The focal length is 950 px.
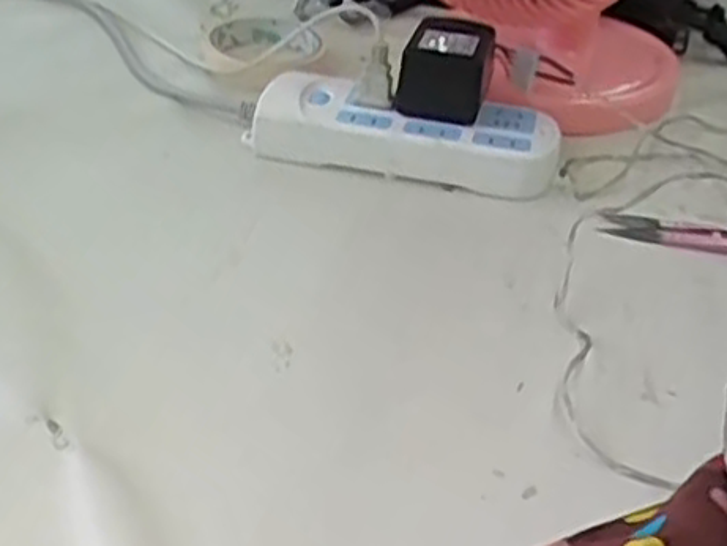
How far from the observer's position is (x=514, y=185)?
0.559 m

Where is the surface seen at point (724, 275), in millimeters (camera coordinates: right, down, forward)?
(195, 1, 511)

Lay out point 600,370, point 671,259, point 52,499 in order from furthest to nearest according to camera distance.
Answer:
point 671,259, point 600,370, point 52,499

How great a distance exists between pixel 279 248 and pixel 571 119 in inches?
8.89

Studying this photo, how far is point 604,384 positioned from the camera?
42.9 cm

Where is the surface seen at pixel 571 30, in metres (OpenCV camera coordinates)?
(0.143, -0.166, 0.649)

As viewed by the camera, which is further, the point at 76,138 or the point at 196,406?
the point at 76,138

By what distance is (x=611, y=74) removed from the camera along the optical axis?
2.455 ft

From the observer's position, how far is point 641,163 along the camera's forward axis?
1.959ft

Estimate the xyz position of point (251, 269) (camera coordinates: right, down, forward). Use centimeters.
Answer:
(-5.8, -0.2, 49.5)

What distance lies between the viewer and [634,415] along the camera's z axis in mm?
414

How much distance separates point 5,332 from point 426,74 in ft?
0.923

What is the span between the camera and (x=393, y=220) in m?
0.539

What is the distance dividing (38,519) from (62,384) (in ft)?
0.234

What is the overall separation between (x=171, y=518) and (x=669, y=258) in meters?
0.306

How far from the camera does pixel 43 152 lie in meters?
0.567

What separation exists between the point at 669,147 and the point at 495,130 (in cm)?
11.6

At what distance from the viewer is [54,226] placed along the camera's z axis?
504 millimetres

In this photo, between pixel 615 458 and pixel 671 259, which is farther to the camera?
pixel 671 259

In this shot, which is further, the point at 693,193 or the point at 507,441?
the point at 693,193

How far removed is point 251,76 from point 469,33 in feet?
0.540

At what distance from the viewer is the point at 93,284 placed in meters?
0.468

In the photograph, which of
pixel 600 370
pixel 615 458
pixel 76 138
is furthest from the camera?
pixel 76 138
